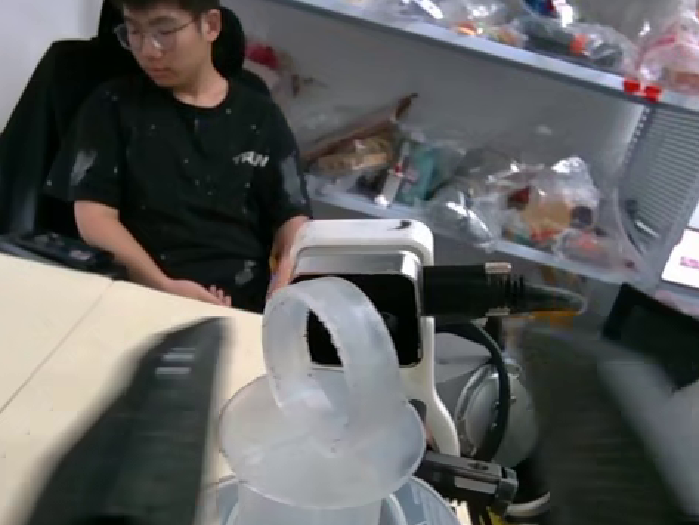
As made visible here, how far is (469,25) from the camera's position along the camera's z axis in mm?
1478

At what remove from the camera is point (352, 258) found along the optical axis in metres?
0.187

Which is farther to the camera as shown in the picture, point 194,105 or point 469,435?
point 194,105

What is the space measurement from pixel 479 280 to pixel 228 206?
1.002m

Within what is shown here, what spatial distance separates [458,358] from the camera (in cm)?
28.8

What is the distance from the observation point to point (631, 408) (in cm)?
7.4

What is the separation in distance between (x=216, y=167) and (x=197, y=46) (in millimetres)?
225

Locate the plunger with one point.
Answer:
(330, 351)

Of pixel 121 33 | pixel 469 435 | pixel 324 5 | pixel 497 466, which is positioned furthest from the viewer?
pixel 324 5

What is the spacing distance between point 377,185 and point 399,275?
1.492 metres

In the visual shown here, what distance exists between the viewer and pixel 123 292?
65.5cm

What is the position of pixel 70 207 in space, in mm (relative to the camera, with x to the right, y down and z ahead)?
(-573, -113, 1169)

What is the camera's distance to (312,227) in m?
0.204

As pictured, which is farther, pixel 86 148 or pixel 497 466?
pixel 86 148

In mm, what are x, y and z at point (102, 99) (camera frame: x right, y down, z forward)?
(-459, -303, 1071)

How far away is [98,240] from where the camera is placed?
103.1 centimetres

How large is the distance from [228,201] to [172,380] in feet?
3.595

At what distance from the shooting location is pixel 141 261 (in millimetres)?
1021
